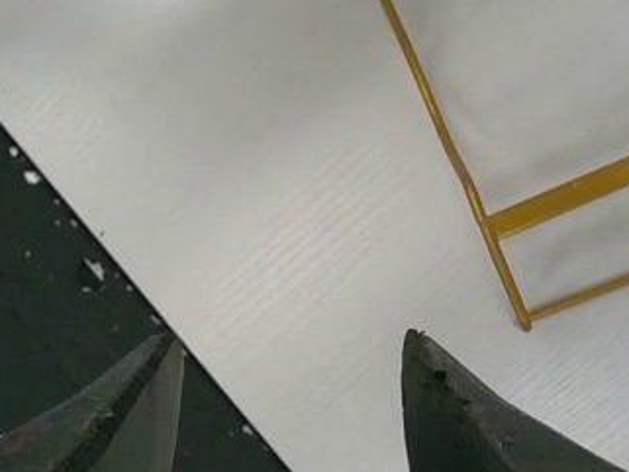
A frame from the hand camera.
* **more remote of the spot at pixel (575, 194) and the spot at pixel (430, 255):** The spot at pixel (430, 255)
* **the spot at pixel (498, 410) compared to the spot at pixel (204, 304), nearer:** The spot at pixel (498, 410)
* **sensor-to-spot at pixel (573, 251) distance:** 15.0 inches
* **the spot at pixel (314, 283) distance to camera:** 15.9 inches
* **the spot at pixel (373, 132) depth estimate:** 15.7 inches
* **d(the spot at pixel (430, 255), the spot at pixel (314, 283)):** 2.4 inches
* **Euclidean the spot at pixel (573, 251)–the spot at pixel (204, 304):** 7.6 inches
